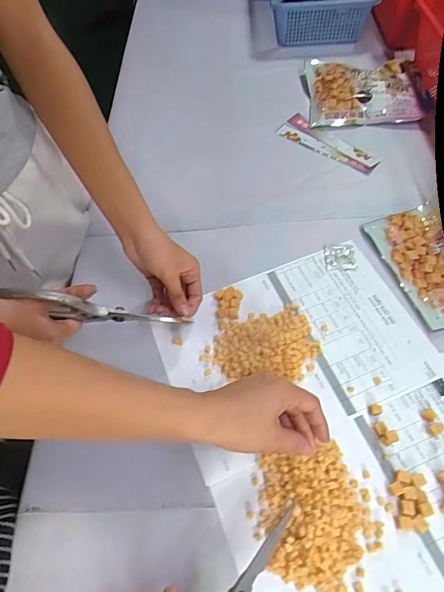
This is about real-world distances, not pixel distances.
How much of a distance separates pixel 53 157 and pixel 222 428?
373 mm

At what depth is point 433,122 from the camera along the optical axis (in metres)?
0.668

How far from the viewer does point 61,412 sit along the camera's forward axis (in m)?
0.277

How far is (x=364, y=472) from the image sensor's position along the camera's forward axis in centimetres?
40.6

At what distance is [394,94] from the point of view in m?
0.698

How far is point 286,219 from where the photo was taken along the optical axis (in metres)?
0.584

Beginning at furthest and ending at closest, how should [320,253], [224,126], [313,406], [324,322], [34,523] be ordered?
[224,126] > [320,253] > [324,322] > [34,523] > [313,406]

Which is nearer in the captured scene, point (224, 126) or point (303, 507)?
point (303, 507)

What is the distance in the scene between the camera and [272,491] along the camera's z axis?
0.397 meters

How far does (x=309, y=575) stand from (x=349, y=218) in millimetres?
435

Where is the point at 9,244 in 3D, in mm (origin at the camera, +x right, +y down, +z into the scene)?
(-220, -54, 416)

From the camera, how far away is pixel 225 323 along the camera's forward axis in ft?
1.645

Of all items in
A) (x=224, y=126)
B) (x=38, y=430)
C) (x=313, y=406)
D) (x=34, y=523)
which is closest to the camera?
(x=38, y=430)

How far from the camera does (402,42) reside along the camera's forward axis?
0.843 metres

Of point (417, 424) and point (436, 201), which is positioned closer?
point (417, 424)

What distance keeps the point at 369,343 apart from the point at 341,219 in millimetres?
198

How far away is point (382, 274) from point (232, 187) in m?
0.261

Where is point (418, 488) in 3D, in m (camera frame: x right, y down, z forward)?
(0.186, 0.182, 0.386)

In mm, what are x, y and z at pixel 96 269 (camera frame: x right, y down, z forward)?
(-179, -37, 572)

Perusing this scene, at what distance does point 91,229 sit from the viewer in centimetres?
58.5

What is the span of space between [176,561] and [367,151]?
623mm

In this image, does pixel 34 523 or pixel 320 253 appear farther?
pixel 320 253

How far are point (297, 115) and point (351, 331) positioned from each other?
433 mm
